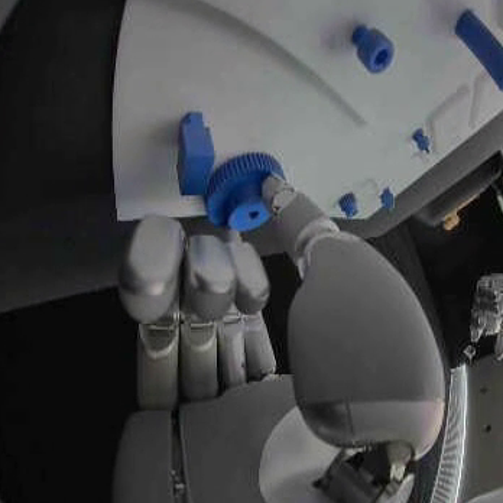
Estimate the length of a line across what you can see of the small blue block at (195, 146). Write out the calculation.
Actual size ≈ 3.1 cm
Edges: (194, 195), (197, 113)
Size in pixels = sqrt((197 - 194)^2 + (195 - 113)^2) = 82 px
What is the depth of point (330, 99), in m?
0.095
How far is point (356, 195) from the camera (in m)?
0.231
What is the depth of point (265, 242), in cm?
25.5
